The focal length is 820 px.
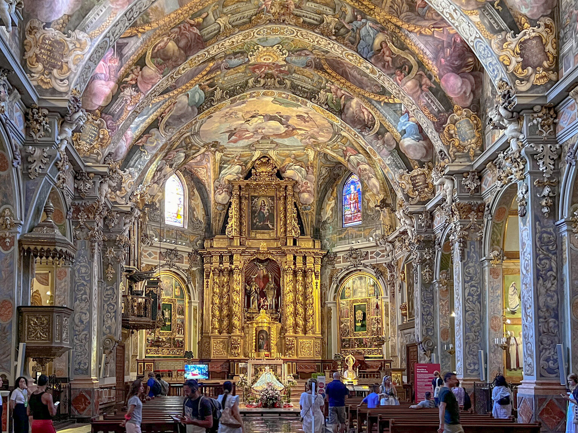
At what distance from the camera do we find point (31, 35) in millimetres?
16184

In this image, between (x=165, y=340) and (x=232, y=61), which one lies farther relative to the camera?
(x=165, y=340)

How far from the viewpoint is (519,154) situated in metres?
16.6

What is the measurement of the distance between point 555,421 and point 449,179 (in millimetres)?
8142

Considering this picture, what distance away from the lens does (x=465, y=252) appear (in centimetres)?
2163

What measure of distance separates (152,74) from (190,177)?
49.1ft

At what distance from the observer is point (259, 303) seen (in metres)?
37.4

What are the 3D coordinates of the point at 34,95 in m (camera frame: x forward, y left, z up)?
(15.80, 4.96, 2.35)

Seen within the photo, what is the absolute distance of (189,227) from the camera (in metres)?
37.4

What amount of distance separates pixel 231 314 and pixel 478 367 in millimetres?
17235

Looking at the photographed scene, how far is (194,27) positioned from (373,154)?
8599 mm

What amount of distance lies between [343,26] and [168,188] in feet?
52.3

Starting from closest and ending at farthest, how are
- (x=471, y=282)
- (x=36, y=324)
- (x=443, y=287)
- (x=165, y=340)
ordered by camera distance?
(x=36, y=324) → (x=471, y=282) → (x=443, y=287) → (x=165, y=340)

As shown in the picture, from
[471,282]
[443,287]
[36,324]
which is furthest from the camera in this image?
[443,287]

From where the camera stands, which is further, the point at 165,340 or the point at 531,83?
the point at 165,340

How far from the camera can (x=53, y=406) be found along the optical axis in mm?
9956

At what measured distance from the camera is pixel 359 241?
3673cm

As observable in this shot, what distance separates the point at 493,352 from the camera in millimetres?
20683

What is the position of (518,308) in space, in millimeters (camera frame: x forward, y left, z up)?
(22633, -6265, -2511)

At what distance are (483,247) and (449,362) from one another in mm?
5166

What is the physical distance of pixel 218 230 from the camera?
38312 millimetres

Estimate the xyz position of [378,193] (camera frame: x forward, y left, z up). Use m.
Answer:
(30.95, -3.35, 0.88)

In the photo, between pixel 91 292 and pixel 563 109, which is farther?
pixel 91 292
